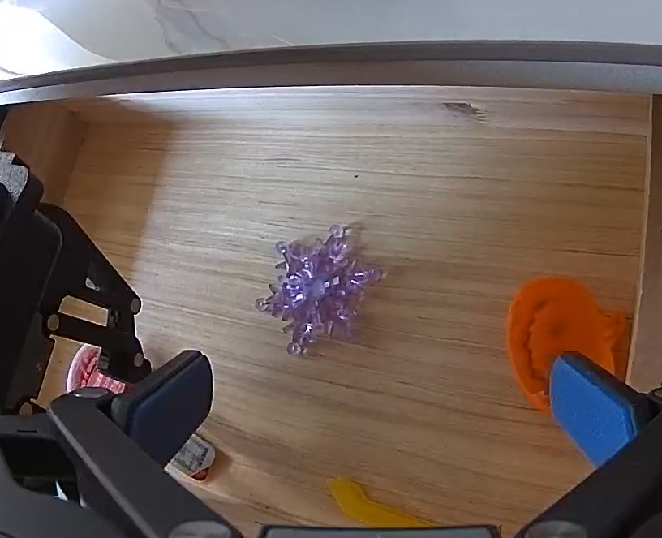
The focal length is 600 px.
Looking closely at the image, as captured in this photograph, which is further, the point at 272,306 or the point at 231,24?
the point at 272,306

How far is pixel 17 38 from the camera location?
1.041 feet

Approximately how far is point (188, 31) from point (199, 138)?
0.437 feet

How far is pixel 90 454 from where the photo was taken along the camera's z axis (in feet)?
0.25

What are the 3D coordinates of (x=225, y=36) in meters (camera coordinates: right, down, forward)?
(-0.046, -0.097, 0.238)

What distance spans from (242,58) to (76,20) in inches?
5.24

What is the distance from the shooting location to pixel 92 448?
0.255 ft

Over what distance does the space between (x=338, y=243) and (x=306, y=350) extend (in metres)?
0.06

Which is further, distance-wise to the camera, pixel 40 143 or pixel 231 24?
pixel 40 143

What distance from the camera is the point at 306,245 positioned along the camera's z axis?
327 millimetres

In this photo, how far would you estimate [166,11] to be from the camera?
260 mm

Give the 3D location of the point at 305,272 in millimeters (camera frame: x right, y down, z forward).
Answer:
(-14, 2, 324)

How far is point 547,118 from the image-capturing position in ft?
0.92

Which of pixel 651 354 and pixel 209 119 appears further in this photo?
pixel 209 119

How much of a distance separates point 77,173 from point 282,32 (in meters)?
0.27

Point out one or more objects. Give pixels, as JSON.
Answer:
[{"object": "open wooden drawer", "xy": [452, 187]}]

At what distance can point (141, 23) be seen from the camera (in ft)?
0.87

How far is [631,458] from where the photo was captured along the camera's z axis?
0.07 meters
